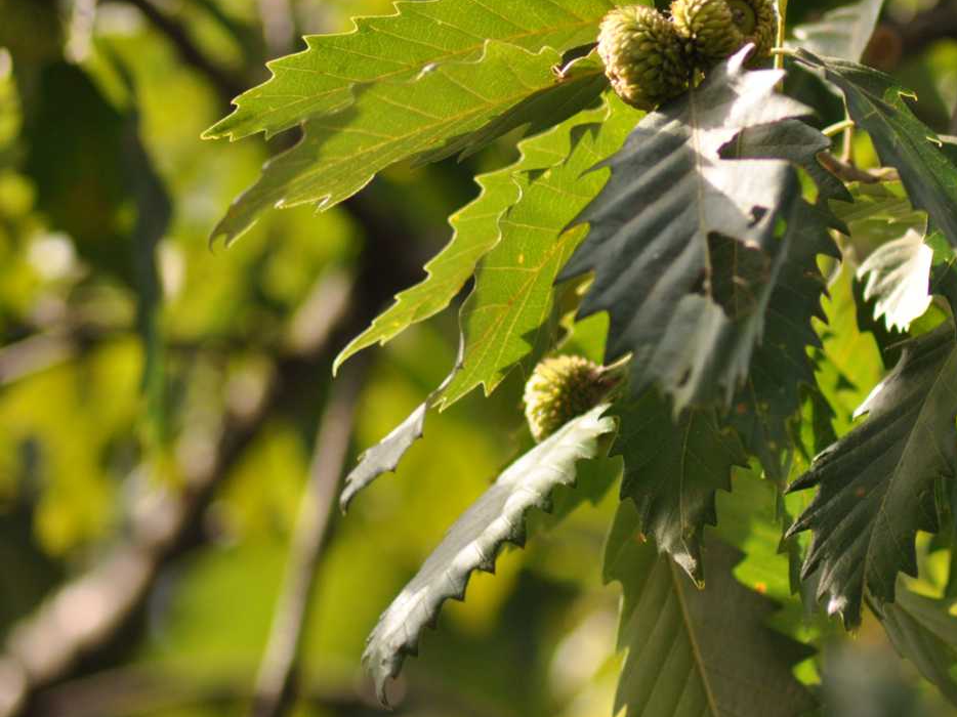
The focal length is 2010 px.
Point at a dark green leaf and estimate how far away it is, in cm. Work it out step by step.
Pixel: (692, 238)
Edges: (657, 384), (735, 57)
Size in pixels = sqrt((735 - 657)^2 + (384 - 57)^2) = 336 px
Real size ≈ 5.7 cm
Distance = focal length * real size / size in pixels = 2010 * 5.7 / 336 = 34.1 cm
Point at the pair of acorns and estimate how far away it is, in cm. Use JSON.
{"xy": [685, 35], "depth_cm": 37.6}
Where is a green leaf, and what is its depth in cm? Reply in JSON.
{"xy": [425, 47], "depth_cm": 39.0}
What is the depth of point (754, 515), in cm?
45.2
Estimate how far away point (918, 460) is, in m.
0.374
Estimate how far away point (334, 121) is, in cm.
37.4
